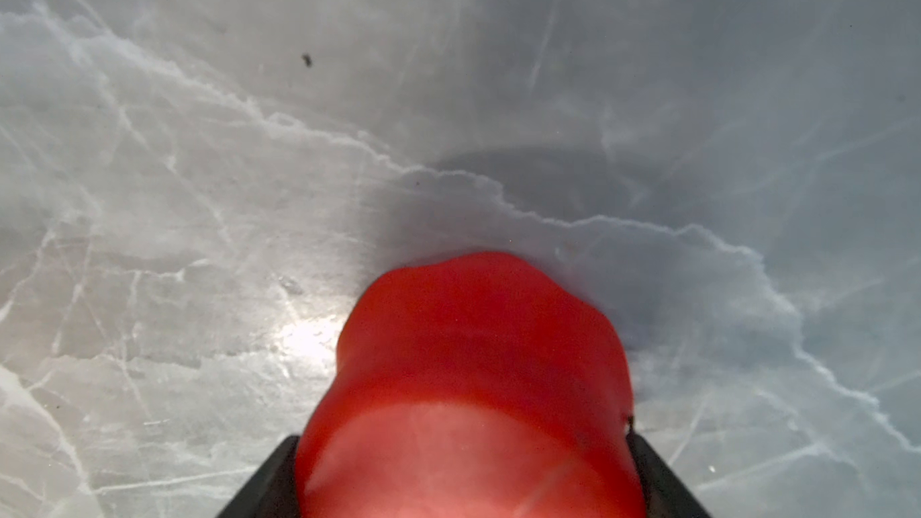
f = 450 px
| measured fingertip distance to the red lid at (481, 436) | 27 mm |
